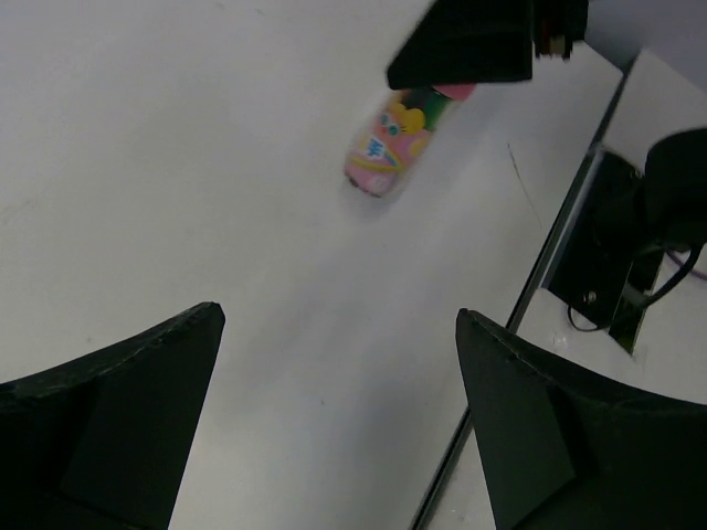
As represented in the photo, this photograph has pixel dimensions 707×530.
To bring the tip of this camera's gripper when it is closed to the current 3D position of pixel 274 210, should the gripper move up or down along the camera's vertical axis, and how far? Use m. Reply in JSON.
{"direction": "up", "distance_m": 0.068}

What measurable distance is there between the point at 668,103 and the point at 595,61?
0.344 feet

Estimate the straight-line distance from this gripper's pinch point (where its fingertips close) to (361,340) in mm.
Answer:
222

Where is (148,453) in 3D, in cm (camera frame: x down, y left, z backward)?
(4.3, 4.8, -10.1)

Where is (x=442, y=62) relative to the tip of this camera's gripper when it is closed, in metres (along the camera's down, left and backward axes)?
(-0.133, -0.056, -0.093)

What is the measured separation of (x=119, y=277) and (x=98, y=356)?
10.28 inches

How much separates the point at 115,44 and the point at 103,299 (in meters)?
0.233

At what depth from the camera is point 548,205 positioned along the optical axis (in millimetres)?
466

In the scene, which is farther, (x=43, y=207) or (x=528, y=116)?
(x=528, y=116)

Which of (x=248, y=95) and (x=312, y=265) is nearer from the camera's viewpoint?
(x=312, y=265)

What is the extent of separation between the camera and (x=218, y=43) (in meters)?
0.411

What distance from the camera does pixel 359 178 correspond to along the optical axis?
0.368 meters

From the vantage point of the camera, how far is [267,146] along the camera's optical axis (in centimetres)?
39.5

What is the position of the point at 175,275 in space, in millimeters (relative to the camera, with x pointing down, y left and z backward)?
(5, 140, -341)

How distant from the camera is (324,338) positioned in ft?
1.178

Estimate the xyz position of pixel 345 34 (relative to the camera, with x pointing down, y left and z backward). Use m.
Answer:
(-0.248, 0.009, -0.457)

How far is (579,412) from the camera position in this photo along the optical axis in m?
0.068

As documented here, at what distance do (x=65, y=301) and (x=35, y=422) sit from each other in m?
0.297

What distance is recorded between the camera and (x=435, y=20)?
0.231 metres

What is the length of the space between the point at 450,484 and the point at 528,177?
0.320 meters

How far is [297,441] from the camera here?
331 millimetres

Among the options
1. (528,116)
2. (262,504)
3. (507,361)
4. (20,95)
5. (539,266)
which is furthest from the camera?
(528,116)

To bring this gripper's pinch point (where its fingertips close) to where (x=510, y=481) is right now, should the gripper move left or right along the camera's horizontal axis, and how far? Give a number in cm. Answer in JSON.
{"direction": "right", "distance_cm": 4.2}

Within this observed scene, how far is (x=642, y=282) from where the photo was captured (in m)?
0.452

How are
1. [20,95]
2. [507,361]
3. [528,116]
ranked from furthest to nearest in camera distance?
[528,116]
[20,95]
[507,361]

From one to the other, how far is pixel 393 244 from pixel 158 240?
0.201m
